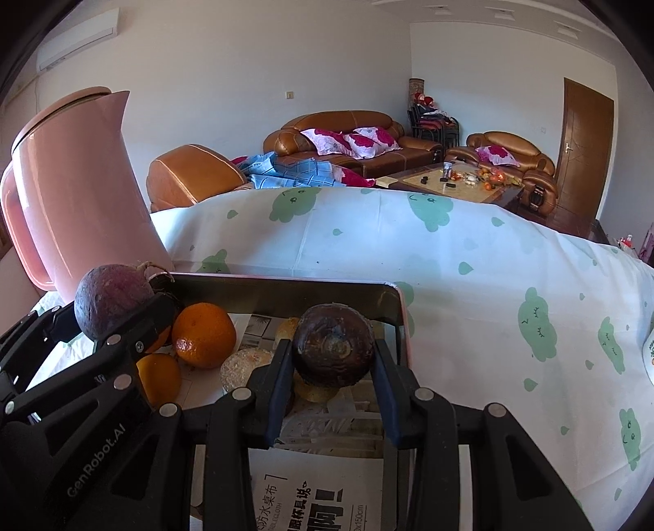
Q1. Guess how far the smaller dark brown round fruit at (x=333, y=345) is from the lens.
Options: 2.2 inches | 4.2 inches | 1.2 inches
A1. 4.2 inches

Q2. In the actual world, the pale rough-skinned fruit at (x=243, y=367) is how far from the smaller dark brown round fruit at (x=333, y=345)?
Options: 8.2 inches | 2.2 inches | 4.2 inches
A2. 2.2 inches

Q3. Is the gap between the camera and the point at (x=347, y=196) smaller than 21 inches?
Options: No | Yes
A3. Yes

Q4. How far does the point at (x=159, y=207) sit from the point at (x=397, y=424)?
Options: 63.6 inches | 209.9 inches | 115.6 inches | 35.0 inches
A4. 63.6 inches

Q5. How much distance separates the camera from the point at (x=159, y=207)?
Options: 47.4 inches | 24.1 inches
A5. 47.4 inches

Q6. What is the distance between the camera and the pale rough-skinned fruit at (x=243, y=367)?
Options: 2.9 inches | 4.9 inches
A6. 4.9 inches

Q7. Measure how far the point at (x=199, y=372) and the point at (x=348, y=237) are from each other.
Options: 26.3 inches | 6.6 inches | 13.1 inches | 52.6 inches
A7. 6.6 inches

